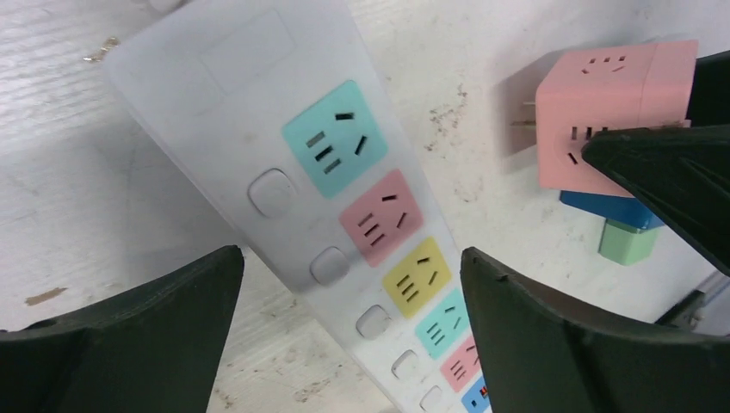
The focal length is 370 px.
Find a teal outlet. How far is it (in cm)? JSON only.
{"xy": [333, 137], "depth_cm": 13.8}
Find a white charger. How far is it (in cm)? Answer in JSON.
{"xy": [244, 79], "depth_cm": 11.6}
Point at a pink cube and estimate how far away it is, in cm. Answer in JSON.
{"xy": [612, 88], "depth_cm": 16.7}
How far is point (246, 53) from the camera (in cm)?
11.4
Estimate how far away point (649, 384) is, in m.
0.052
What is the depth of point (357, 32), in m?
0.130
